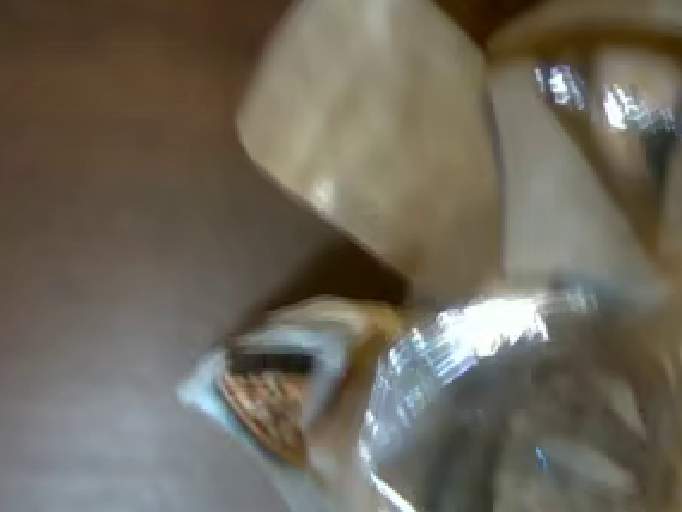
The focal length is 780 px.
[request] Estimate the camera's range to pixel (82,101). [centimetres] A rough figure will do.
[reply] Around 19 cm.
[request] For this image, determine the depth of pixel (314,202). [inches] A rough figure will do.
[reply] Around 6 in.
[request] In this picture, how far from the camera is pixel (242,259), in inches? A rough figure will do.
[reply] Around 8 in.
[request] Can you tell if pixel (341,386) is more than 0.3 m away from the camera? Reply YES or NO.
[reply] NO.
